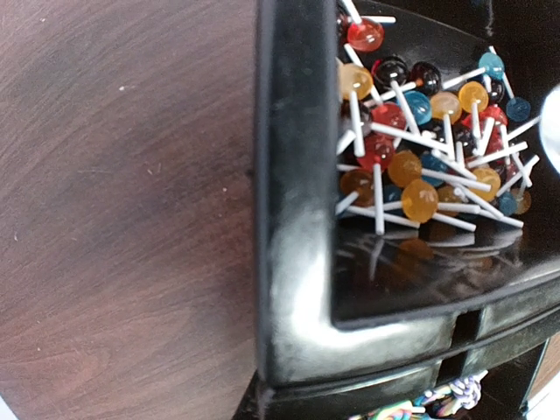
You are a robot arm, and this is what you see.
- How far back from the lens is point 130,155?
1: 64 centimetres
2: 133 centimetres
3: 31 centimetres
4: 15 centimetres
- 4
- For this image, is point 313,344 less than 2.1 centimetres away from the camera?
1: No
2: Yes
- 1
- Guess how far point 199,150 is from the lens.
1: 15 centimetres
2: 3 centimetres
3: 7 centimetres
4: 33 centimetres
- 1
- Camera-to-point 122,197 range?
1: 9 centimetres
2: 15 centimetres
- 2
